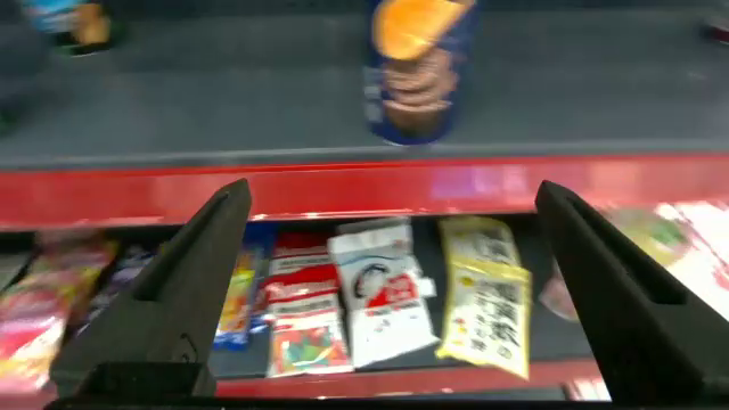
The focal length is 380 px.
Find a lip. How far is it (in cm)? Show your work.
Pixel: (375, 187)
Endpoints: (363, 163), (365, 215)
Span in the image = √((365 - 363)² + (215 - 163)²) = 52 px
Physical span ≈ 3.8 cm
Distance from the camera = focal length · physical span / span in the image = 380 · 3.8 / 52 = 27.8 cm
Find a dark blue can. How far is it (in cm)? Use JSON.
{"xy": [416, 68], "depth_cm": 22.9}
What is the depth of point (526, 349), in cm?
56.4
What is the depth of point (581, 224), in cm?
10.1
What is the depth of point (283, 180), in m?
0.261
